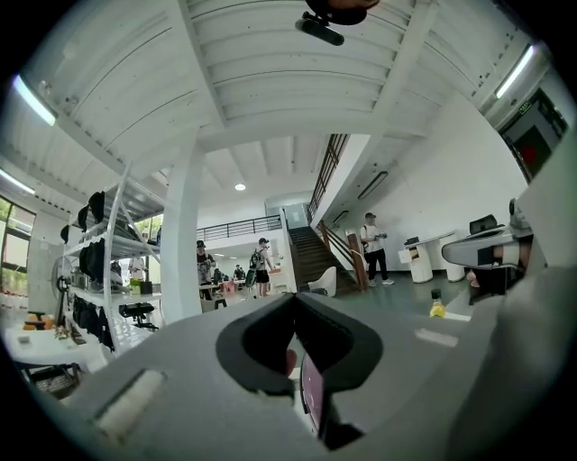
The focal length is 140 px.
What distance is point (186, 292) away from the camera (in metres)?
0.823

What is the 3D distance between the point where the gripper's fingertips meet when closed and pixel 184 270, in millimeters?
1159

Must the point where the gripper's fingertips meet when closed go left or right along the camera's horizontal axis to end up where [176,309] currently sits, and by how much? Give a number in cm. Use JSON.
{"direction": "left", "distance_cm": 83.0}

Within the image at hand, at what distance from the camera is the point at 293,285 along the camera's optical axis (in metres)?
2.566

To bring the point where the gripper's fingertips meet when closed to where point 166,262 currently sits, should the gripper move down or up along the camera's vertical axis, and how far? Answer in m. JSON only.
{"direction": "down", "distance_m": 0.223}

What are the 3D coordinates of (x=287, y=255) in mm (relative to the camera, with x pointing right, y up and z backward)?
(-65, -590, -2738)

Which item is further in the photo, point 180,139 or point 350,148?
point 350,148

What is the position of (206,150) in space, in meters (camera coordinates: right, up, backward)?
(-1.010, 0.920, -1.368)

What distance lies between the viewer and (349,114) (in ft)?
4.325

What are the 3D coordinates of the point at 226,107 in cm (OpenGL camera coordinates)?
(-70.4, 132.2, -113.2)

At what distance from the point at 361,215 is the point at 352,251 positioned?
2.011m

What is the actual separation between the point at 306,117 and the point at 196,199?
4.803 ft

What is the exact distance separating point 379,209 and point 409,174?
134.9 cm

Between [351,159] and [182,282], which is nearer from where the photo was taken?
[182,282]

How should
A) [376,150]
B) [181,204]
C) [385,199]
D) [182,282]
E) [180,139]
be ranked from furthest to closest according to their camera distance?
[385,199] → [376,150] → [180,139] → [181,204] → [182,282]

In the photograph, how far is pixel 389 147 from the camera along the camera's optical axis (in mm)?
2014

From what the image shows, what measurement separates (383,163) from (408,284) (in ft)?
8.375

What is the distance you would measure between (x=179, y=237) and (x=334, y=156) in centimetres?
341.3

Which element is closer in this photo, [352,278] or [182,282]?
[182,282]

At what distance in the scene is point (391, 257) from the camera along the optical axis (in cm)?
307.7

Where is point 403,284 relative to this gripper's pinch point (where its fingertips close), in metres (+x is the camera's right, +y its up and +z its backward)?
(2.164, -1.074, -1.935)

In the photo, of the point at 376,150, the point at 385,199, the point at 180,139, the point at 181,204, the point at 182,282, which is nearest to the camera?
the point at 182,282

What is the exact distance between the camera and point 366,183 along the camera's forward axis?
323.9 cm

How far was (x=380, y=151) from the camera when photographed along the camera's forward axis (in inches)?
83.98

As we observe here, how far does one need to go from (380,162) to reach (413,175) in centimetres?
74.5

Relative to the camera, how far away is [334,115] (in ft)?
4.236

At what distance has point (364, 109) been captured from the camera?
1.331 m
